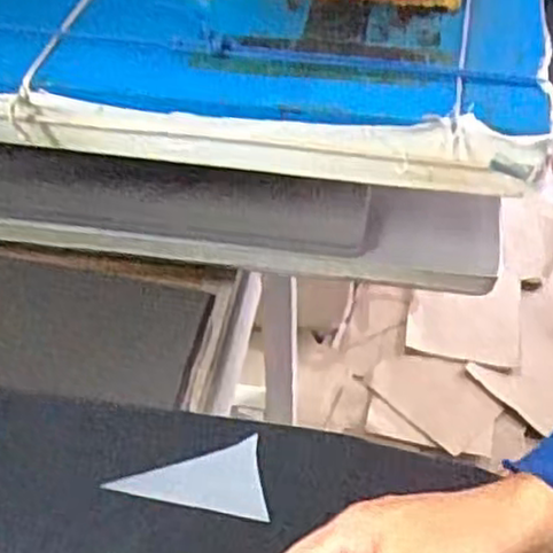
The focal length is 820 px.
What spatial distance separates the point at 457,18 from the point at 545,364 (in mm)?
1120

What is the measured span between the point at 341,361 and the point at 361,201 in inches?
39.77

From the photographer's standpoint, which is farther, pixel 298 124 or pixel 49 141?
pixel 49 141

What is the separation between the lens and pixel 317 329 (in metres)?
1.593

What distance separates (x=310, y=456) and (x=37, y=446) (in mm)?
154

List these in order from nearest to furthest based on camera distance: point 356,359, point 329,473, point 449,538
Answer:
point 449,538 → point 329,473 → point 356,359

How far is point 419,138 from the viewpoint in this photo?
1.556ft

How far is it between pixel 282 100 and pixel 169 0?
0.122m

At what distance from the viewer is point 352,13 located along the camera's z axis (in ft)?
1.799

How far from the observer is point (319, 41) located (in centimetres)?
52.4

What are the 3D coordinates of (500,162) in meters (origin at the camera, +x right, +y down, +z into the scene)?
(0.131, -0.067, 0.474)

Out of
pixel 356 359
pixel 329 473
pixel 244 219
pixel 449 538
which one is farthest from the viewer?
pixel 356 359

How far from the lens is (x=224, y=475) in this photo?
0.451 m

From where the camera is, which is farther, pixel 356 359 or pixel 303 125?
pixel 356 359

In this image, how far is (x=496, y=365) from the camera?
5.100 ft

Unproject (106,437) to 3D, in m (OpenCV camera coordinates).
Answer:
(-0.097, 0.092, 0.472)

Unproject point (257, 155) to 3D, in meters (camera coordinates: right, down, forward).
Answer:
(-0.012, -0.075, 0.506)

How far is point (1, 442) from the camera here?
0.466 meters

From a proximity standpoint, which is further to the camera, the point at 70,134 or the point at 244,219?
the point at 244,219

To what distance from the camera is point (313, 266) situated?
23.30 inches

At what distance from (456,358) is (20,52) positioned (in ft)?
3.940

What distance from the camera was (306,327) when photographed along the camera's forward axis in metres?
1.593

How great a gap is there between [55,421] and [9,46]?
23.9 centimetres
